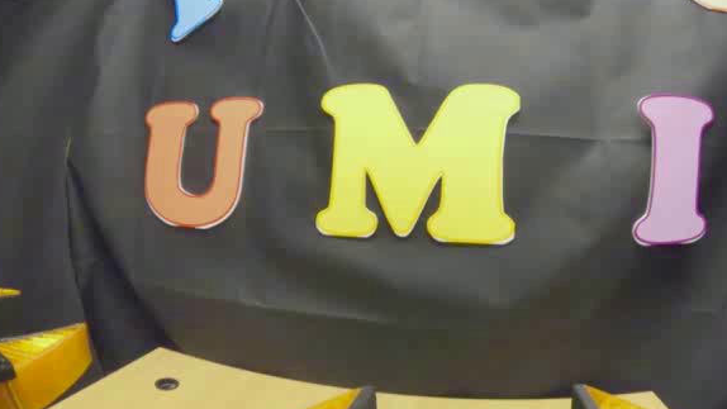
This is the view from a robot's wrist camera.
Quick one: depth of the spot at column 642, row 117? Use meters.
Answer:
0.588 m
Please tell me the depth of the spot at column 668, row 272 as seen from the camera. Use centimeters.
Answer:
57.2 cm
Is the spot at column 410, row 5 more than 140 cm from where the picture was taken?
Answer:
nope
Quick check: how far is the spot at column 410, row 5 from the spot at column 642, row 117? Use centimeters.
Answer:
51.4 cm
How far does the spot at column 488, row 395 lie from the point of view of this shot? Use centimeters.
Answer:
69.4 cm
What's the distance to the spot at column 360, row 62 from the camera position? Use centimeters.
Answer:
74.6 cm
